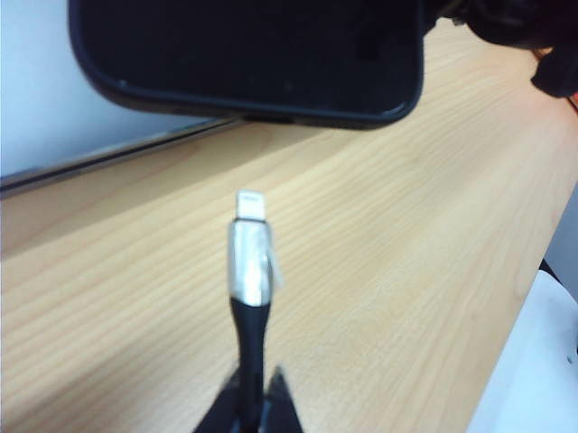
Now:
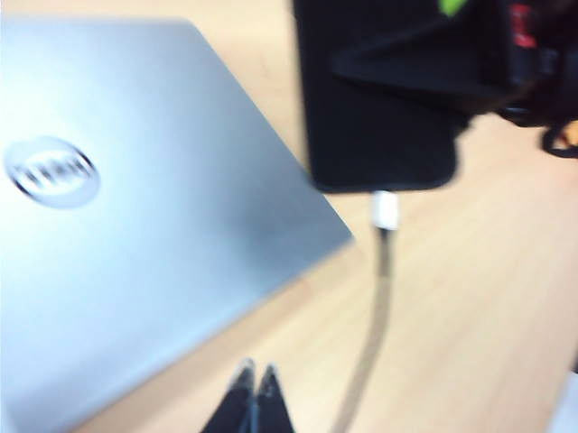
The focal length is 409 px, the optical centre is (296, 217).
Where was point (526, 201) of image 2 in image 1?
[503, 108]
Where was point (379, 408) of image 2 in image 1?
[350, 276]
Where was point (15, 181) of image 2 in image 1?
out of view
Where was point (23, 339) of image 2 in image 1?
out of view
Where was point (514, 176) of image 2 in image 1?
[491, 82]
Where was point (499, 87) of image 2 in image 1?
moved
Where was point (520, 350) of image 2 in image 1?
[496, 242]
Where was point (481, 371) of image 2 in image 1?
[458, 255]
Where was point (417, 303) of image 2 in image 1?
[394, 179]
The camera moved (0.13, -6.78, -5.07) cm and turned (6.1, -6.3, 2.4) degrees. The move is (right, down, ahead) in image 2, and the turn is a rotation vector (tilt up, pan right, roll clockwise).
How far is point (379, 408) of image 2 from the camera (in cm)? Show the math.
Same point in image 1: (350, 276)
Lens distortion: small
Corrected for the turn = (350, 276) rotated by (-6.1, 6.3, -2.4) degrees = (402, 320)
Shift in y = 320 − 408 = -88 px
Pixels from centre = 320 − 217 = 103 px
Depth = (focal length × move down − pixels from centre × move ahead) / shift = (409 × (-6.78) − 103 × (-5.07)) / (-88) = (-2773.02 − (-522.21)) / (-88) = -2250.81 / (-88) = 25.6 cm
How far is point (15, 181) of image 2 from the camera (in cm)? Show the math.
Same point in image 1: out of view, so can't triangulate
Depth by eye ≈ 20.7 cm
